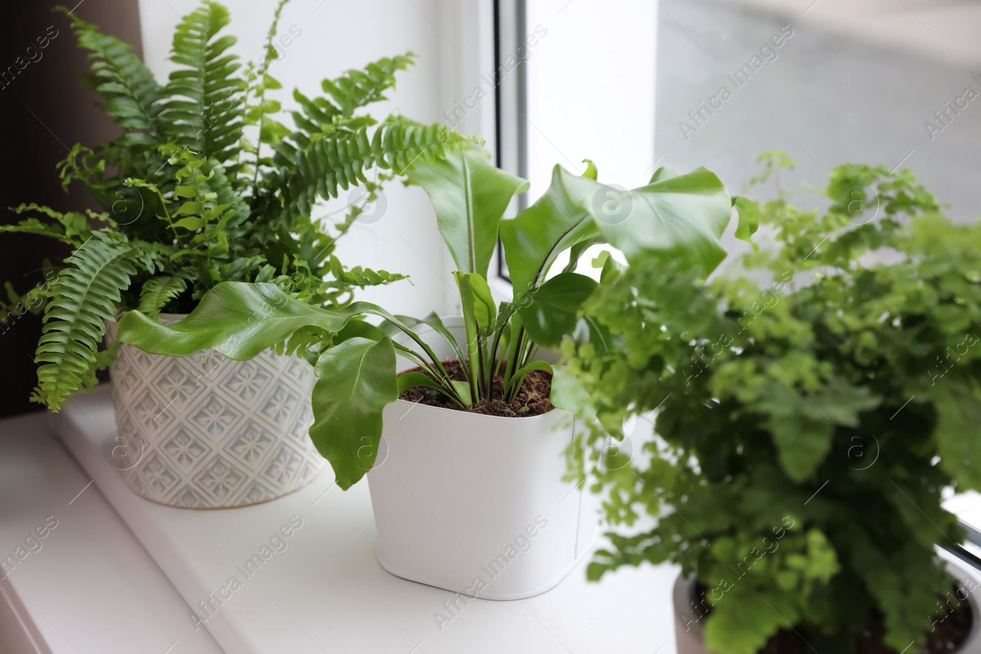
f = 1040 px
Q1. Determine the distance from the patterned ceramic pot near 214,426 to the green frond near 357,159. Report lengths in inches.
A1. The estimated distance from the green frond near 357,159 to the patterned ceramic pot near 214,426 is 8.9 in.

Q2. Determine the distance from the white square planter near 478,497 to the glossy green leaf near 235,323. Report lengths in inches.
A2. The estimated distance from the glossy green leaf near 235,323 to the white square planter near 478,497 is 7.3 in.

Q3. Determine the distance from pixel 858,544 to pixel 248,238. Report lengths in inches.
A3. The estimated distance from pixel 248,238 to pixel 858,544 is 20.2 in.

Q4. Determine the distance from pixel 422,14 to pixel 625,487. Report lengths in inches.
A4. The estimated distance from pixel 625,487 to pixel 422,14 is 25.1 in.

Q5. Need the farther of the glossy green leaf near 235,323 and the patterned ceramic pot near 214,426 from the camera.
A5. Between the glossy green leaf near 235,323 and the patterned ceramic pot near 214,426, the greater distance from the camera belongs to the patterned ceramic pot.

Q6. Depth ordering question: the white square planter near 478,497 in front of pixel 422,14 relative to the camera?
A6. yes

